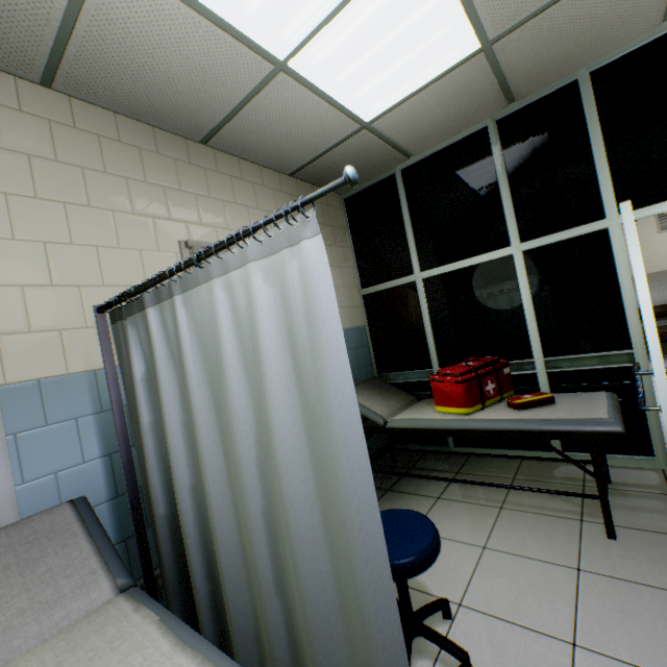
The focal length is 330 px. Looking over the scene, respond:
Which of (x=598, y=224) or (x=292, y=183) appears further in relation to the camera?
(x=292, y=183)

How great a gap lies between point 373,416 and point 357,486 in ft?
7.06

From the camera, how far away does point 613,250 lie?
106 inches

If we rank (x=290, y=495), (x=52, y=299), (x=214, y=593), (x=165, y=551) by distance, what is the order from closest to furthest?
1. (x=290, y=495)
2. (x=214, y=593)
3. (x=165, y=551)
4. (x=52, y=299)

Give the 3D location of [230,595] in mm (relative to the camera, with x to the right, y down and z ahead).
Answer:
(-390, 995, 1266)

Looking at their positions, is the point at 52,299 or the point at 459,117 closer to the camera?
the point at 52,299

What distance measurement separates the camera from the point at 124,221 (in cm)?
221

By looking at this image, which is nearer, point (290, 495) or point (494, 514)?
point (290, 495)

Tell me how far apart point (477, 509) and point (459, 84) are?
3.33 m

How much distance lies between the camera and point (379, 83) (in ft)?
8.04

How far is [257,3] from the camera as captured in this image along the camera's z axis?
172 cm

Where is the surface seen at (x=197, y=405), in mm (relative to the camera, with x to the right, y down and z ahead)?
(-521, 277, 1277)

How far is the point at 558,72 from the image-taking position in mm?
2701

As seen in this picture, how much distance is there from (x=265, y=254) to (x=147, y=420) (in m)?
1.04

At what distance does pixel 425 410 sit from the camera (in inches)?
118

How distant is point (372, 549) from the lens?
2.90 feet

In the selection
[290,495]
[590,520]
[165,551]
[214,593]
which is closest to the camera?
[290,495]

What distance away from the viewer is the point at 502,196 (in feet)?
10.3

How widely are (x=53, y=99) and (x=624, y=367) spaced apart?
449 cm

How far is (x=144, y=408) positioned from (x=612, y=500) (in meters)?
3.11

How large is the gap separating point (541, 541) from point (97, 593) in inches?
94.6

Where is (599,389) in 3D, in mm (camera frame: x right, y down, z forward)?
(2297, 481, 2877)

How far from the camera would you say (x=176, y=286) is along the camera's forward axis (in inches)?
50.9
